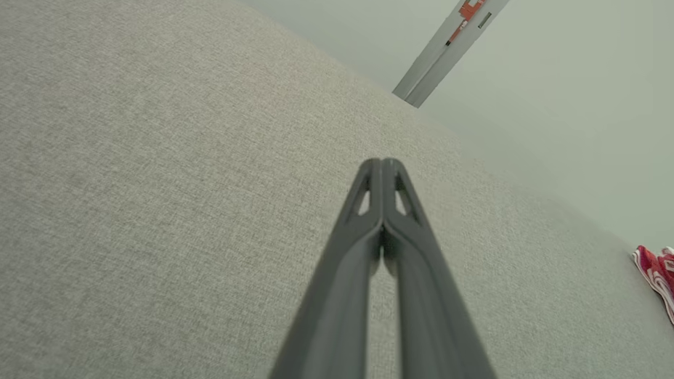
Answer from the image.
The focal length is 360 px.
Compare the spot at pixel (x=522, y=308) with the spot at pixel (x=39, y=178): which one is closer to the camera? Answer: the spot at pixel (x=39, y=178)
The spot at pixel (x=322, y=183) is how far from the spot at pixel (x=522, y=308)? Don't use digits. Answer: twenty-one centimetres
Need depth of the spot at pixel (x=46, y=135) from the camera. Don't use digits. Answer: twenty centimetres
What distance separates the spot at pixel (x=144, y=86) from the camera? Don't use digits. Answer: twenty-six centimetres
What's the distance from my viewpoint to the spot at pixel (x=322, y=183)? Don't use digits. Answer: twenty-eight centimetres
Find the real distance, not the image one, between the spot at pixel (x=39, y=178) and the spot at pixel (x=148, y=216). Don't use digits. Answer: six centimetres
